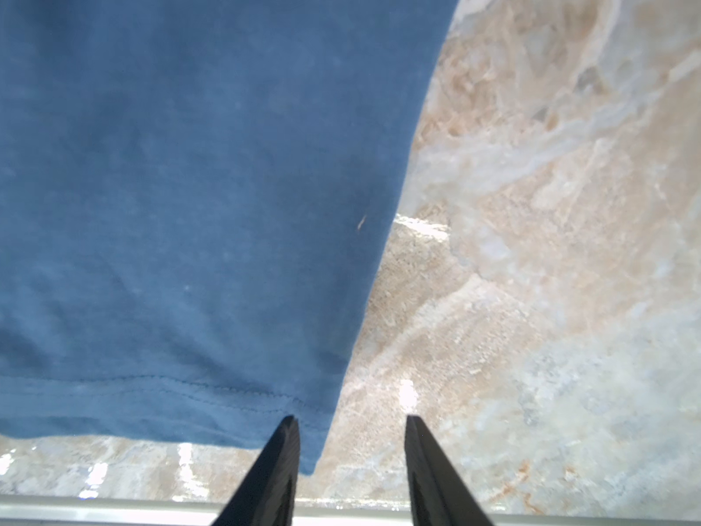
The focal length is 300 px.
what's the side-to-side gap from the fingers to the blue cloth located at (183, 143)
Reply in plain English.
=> In the left-right direction, the blue cloth is displaced from the claw by 0.049 m to the left.
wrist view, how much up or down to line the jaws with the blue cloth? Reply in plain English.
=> The end-effector-frame vertical offset from the gripper line to the blue cloth comes out to 0.079 m up.
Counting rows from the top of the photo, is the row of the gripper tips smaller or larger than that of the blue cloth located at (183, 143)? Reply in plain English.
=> The row number is larger for the gripper tips.
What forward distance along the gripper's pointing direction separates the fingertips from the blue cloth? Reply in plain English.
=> The forward offset of the blue cloth from the gripper's fingertips along the approach axis is 0.024 m.
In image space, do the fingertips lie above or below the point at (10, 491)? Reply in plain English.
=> In the photo, the fingertips are above the point at (10, 491).
